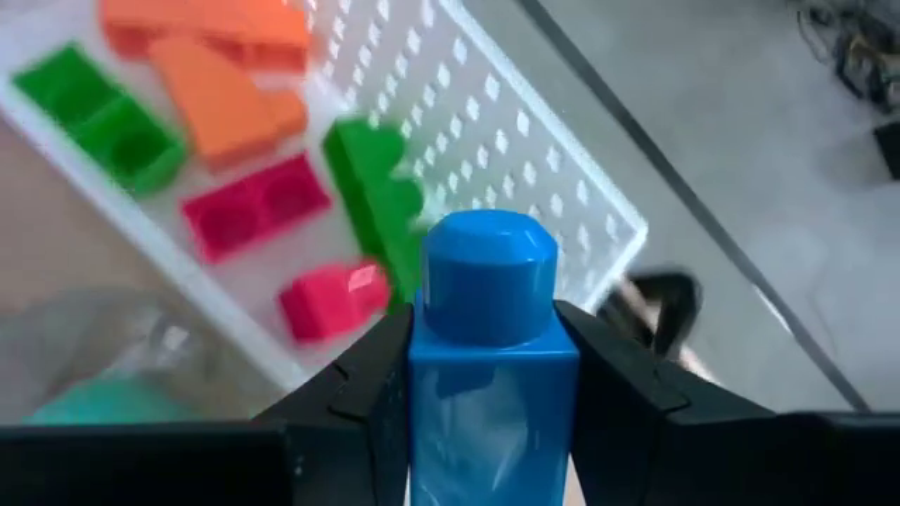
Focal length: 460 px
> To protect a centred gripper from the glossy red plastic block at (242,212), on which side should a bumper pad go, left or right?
Left.
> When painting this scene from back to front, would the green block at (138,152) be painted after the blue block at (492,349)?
No.
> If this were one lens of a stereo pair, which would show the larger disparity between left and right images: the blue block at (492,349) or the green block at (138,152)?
The blue block.
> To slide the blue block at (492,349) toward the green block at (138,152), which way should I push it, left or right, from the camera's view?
Left.
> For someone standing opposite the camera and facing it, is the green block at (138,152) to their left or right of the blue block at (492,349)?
Right.
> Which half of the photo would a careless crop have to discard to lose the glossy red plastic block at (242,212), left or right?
Left.
